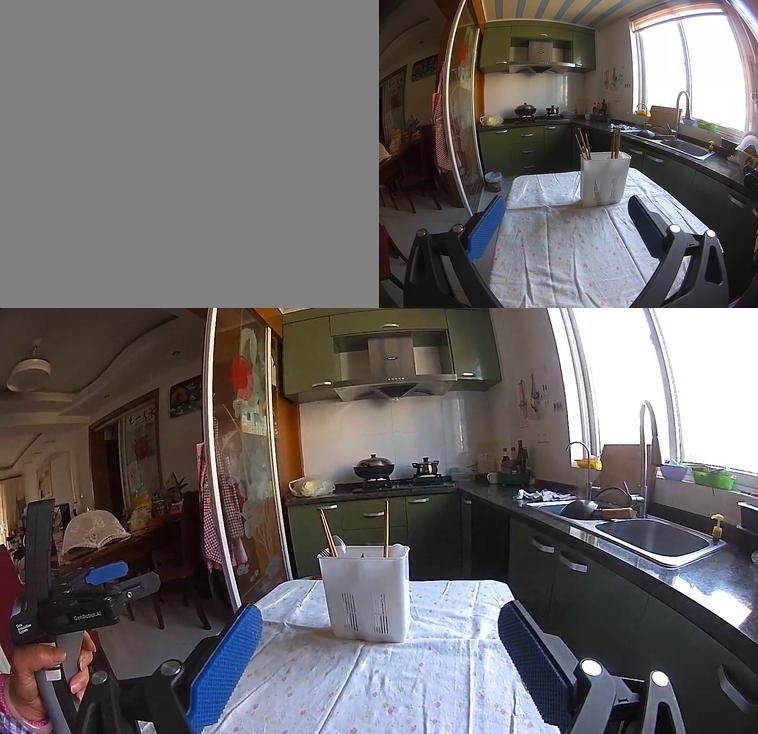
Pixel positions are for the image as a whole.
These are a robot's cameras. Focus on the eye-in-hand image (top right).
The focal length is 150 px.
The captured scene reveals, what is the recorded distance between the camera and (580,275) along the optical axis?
0.723ft

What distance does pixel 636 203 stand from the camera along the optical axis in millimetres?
94

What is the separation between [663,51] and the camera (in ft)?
3.627

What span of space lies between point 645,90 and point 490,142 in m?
2.023

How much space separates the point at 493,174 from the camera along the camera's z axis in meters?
1.764

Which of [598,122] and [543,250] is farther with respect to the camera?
[598,122]

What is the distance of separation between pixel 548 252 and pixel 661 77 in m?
1.798

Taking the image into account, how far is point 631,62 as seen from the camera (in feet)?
4.845

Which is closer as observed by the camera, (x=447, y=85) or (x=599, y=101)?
(x=447, y=85)

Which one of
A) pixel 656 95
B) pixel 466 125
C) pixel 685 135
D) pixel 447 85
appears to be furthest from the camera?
pixel 656 95

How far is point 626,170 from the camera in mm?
411

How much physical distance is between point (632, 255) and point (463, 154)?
4.559 feet

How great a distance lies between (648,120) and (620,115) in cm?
48.4

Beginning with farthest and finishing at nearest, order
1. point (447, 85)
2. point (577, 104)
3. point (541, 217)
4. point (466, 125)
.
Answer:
point (577, 104) → point (466, 125) → point (447, 85) → point (541, 217)

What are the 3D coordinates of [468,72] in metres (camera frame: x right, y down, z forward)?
(-1.073, -0.891, 1.171)

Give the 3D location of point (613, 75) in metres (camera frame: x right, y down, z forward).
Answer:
(0.637, -1.096, 1.838)

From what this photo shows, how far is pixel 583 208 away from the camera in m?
0.429

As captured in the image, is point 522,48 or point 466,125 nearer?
point 466,125

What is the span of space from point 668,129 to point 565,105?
1.775 m

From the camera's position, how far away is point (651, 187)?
530 millimetres

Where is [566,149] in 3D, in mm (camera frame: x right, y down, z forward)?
(-22, -68, 2132)

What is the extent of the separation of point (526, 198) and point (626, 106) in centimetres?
172.3

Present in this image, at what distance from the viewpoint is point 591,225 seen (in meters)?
0.359
